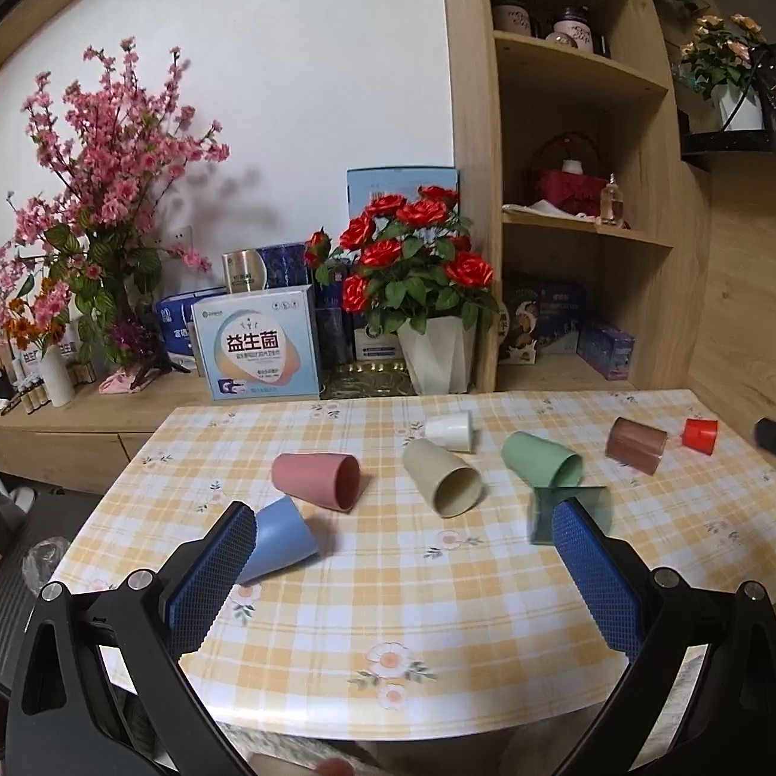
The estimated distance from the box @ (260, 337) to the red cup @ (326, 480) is 450 mm.
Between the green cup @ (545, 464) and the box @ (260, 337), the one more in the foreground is the green cup.
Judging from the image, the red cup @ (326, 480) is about 117 mm long.
